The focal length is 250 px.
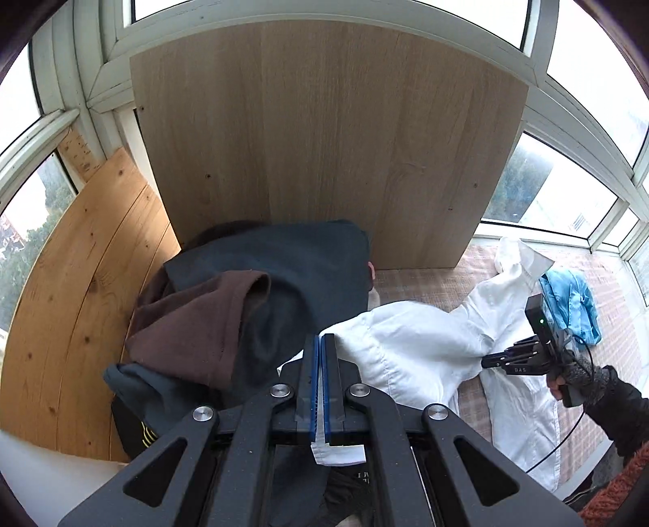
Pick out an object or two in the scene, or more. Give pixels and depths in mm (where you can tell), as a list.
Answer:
- blue garment (572,298)
- wooden board (325,142): 268 mm
- white shirt (422,349)

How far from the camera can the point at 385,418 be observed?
0.062 m

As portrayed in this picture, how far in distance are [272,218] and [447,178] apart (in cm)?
26.6

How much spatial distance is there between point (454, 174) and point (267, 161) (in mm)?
266

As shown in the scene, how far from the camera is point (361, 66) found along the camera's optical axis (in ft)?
0.639

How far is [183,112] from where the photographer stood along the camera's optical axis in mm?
206

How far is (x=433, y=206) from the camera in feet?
1.173

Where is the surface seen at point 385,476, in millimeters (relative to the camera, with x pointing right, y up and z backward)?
(15, -47, -42)

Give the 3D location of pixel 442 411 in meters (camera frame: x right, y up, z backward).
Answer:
(0.037, -0.043, -0.062)

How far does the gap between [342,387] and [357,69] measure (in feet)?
0.931

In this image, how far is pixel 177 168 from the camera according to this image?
260 mm

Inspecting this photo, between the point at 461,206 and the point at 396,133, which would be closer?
the point at 396,133

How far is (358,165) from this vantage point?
29.7cm

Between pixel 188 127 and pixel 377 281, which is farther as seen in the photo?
pixel 377 281

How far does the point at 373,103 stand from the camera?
23.1cm

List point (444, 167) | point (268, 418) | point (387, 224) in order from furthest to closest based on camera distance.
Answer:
point (387, 224) > point (444, 167) > point (268, 418)

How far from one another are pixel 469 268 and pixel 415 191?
10.01 inches

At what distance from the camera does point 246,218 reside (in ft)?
1.120
